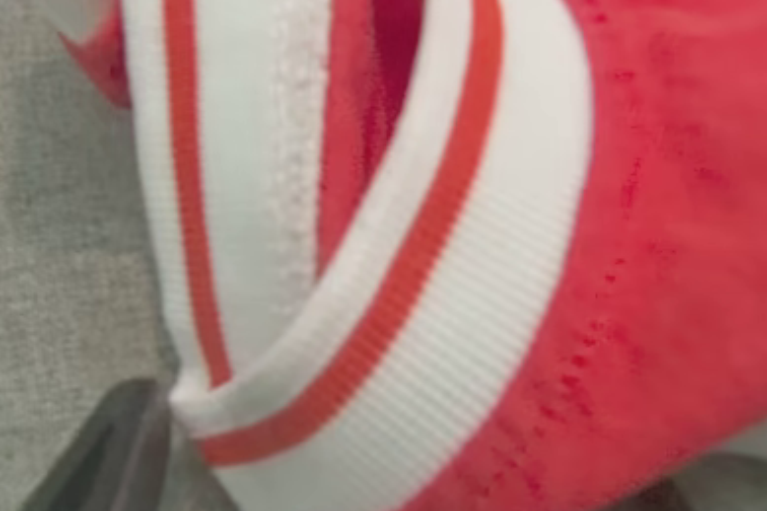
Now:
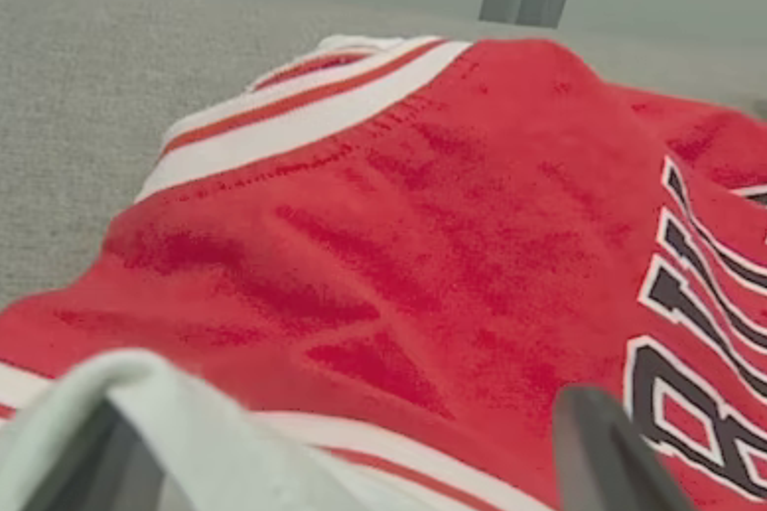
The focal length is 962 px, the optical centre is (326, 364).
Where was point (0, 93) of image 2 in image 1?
out of view
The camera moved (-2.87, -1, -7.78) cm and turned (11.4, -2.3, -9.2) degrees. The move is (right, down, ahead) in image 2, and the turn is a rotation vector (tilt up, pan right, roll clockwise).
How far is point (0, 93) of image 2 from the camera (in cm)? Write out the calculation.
Same point in image 1: out of view, so can't triangulate
Depth: about 29.9 cm
